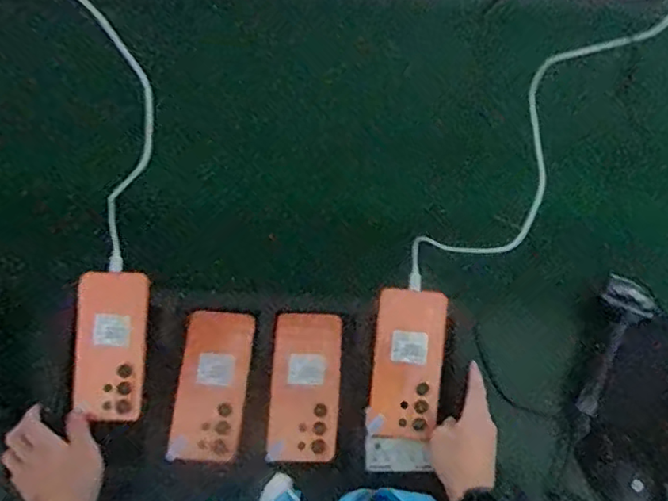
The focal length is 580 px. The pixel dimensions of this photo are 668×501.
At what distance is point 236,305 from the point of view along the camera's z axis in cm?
70.8

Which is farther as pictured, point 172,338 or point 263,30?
point 172,338

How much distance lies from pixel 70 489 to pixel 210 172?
0.36 m

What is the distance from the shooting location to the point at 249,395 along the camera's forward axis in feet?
2.23

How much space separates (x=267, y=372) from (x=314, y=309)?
91 millimetres

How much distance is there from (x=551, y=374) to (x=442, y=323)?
5.84 inches

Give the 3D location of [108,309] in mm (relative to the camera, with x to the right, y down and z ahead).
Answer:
(-254, 70, 702)

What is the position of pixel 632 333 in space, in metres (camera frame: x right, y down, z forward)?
(0.345, 0.096, 0.627)

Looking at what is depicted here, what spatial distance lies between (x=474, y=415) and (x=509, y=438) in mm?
97

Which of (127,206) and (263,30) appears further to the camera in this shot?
(127,206)

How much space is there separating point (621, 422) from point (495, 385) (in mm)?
150

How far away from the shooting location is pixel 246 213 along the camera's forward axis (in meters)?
0.70

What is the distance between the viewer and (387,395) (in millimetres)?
661

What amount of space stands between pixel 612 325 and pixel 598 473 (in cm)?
17.1

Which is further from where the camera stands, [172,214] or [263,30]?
[172,214]

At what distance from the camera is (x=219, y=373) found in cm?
69.3

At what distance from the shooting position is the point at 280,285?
0.70m

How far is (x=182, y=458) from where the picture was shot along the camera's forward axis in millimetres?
664

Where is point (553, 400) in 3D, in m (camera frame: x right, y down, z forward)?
(0.260, 0.179, 0.652)

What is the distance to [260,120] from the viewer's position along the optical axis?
666 millimetres

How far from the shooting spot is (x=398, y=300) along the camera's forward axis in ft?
2.21
